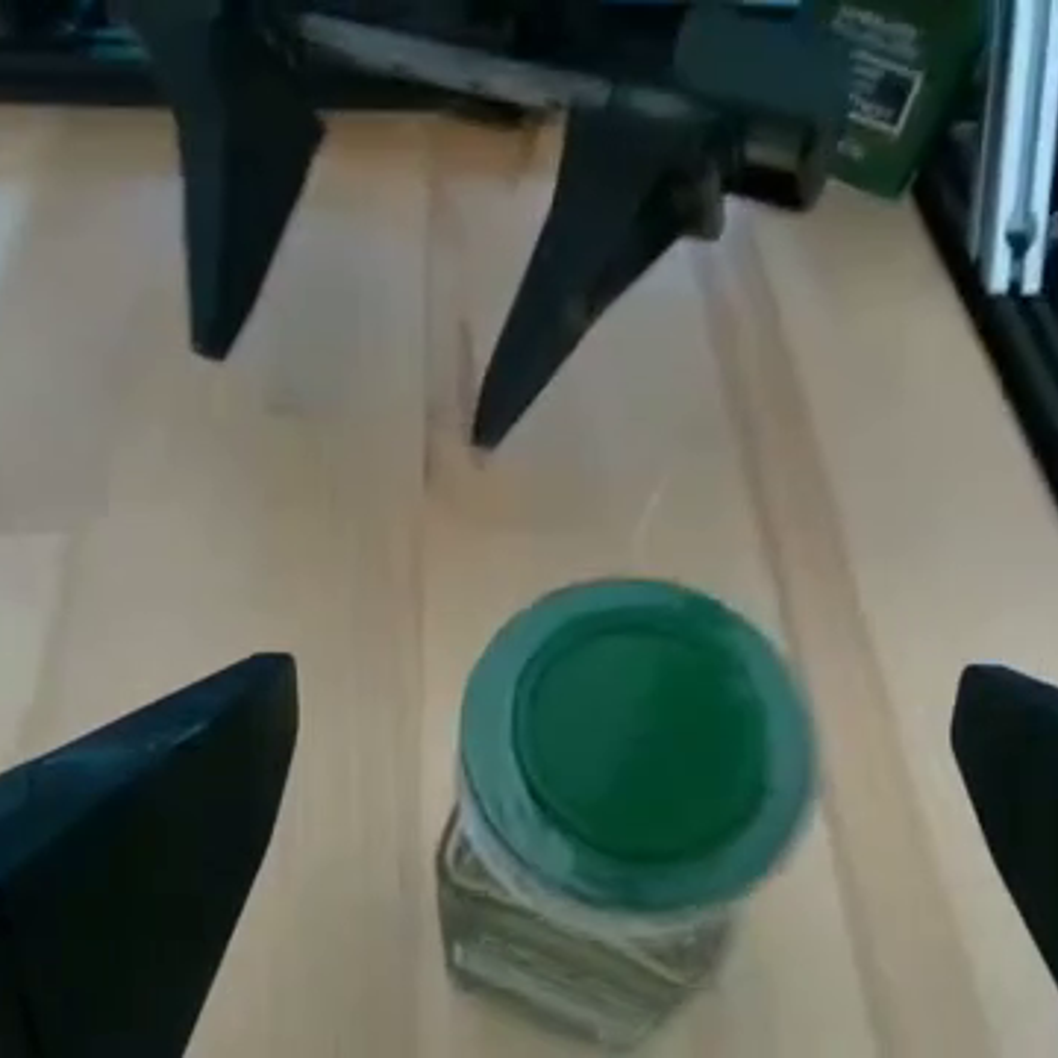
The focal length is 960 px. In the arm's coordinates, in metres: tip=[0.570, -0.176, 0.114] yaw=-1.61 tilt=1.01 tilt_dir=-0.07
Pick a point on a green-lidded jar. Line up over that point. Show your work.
Green-lidded jar: pixel (627, 821)
Spot straight below the gripper: (615, 753)
Offset right in the image ≈ 0.001 m
Offset up in the image ≈ -0.008 m
Image right, in the arm's axes = (cos(yaw), sin(yaw)) = (cos(-1.61), sin(-1.61)) = (-0.039, -0.999)
Image up, in the arm's axes = (-sin(yaw), cos(yaw)) = (0.999, -0.039)
Move = offset right · image right + offset up · image up = 0.001 · (-0.039, -0.999) + (-0.008) · (0.999, -0.039) = (-0.008, -0.001) m
New position = tip + move = (0.570, -0.176) + (-0.008, -0.001) = (0.562, -0.177) m
Length of the move = √((-0.008)² + (-0.001)²) = 0.008 m
Lined up already (within 0.02 m)? 0.008 < 0.02, so yes
